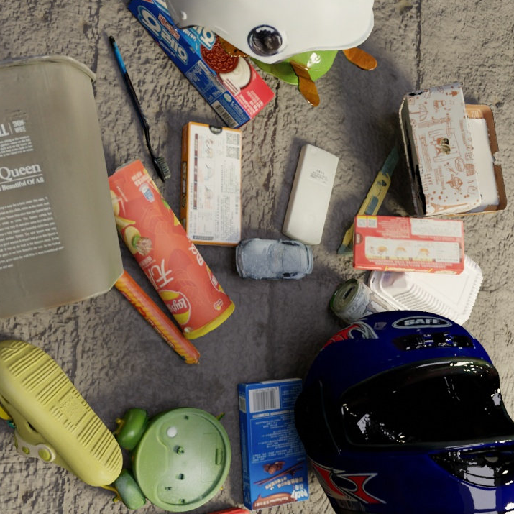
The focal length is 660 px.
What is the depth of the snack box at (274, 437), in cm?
85.3
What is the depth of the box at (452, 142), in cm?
99.8
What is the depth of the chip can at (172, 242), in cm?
78.4
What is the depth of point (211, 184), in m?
0.830
